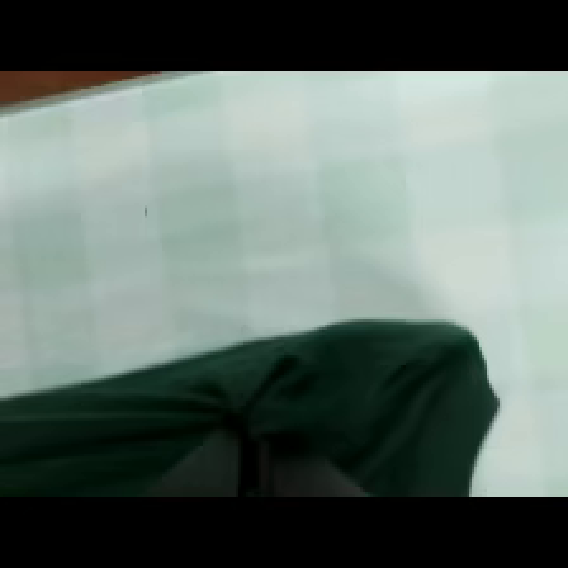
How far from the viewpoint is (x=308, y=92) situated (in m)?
0.272

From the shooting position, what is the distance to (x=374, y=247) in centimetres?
26.3

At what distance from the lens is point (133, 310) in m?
0.282

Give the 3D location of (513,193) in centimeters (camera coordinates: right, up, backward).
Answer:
(11.6, 5.3, -25.3)

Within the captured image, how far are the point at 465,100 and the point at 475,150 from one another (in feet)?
0.077

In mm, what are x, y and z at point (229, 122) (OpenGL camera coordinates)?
(-8, 92, -277)

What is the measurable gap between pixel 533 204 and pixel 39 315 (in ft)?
0.774

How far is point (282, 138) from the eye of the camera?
0.273 m

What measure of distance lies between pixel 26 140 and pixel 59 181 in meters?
0.029

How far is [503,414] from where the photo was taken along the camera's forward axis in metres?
0.251

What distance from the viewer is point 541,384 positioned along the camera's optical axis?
9.78 inches

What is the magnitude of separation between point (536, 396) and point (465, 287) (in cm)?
5.5

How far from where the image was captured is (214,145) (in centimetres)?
27.9

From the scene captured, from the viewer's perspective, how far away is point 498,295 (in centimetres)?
25.2

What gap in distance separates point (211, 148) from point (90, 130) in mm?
64

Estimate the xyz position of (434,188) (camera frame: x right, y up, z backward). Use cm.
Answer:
(8.4, 5.7, -25.9)

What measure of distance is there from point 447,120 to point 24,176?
206 mm

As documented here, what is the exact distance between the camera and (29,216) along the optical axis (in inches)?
11.56
